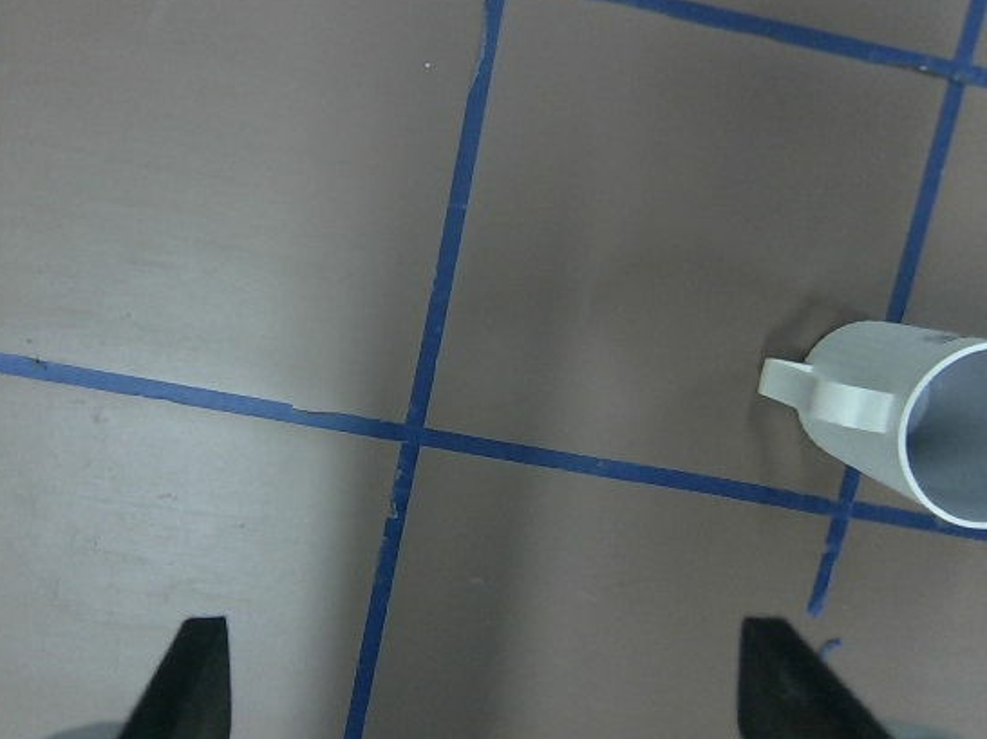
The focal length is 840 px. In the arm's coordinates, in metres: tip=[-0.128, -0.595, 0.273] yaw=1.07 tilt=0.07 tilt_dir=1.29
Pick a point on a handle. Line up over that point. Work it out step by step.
Handle: at (832, 402)
Going straight down, the gripper lands at: (402, 396)
Gap right in the picture ≈ 0.186 m
Gap up in the picture ≈ 0.006 m
Picture right, in the arm's axes = (cos(yaw), sin(yaw)) = (cos(1.07), sin(1.07)) = (0.480, 0.877)
Picture up, in the arm's axes = (-sin(yaw), cos(yaw)) = (-0.877, 0.480)
Move = gap right · picture right + gap up · picture up = 0.186 · (0.480, 0.877) + 0.006 · (-0.877, 0.480) = (0.084, 0.166) m
Goal = tip + move = (-0.128, -0.595) + (0.084, 0.166) = (-0.044, -0.429) m
Distance to move = √(0.084² + 0.166²) = 0.186 m
Lined up before the move (within 0.02 m)? 0.186 ≥ 0.02, so no
